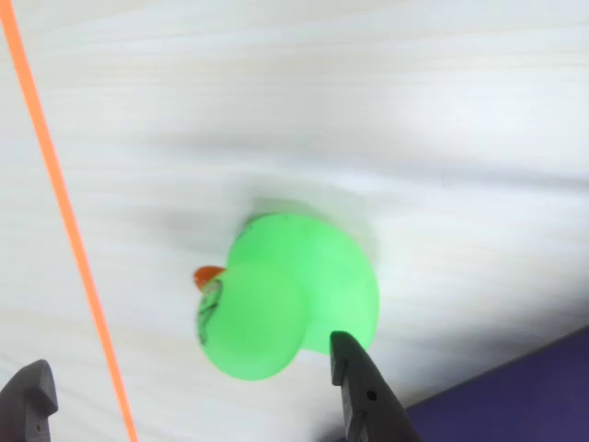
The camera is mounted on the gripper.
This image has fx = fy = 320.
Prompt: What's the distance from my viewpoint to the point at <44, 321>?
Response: Approx. 20.2 centimetres

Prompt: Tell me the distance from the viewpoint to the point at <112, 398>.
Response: Approx. 20.9 centimetres

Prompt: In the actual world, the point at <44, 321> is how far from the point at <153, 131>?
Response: Approx. 14.5 centimetres

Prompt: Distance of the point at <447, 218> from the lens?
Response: Approx. 12.8 centimetres

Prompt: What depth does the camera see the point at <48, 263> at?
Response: Approx. 18.8 centimetres

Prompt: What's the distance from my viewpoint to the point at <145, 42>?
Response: Approx. 13.8 centimetres

